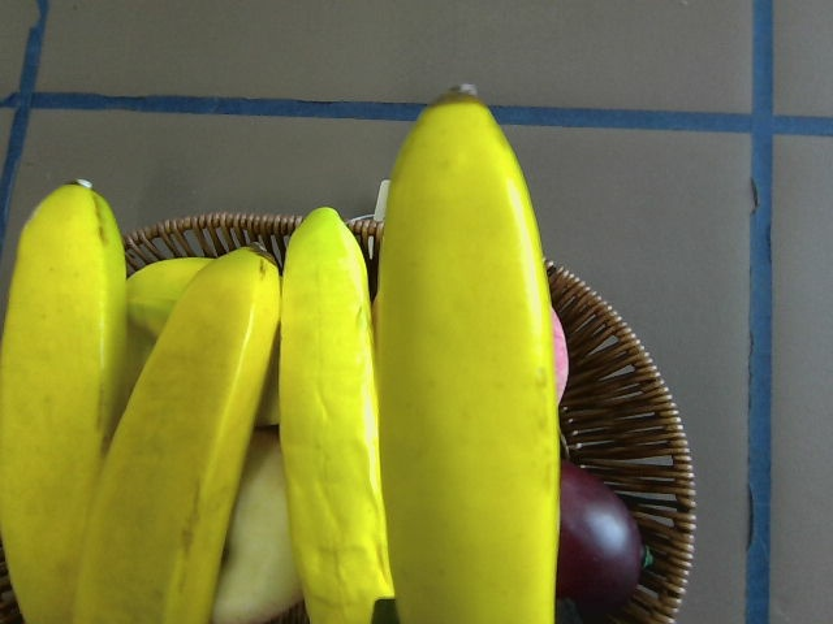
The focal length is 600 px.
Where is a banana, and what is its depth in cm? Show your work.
Location: (464, 324)
Endpoints: (376, 362), (552, 354)
Apparent span = √((552 - 376)² + (362 - 354)²) = 176 px
Real span ≈ 3.0 cm
Distance = focal length · real span / apparent span = 600 · 3.0 / 176 = 10.2 cm
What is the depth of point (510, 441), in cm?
9.2
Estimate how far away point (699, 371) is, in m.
0.29
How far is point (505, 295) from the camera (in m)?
0.10
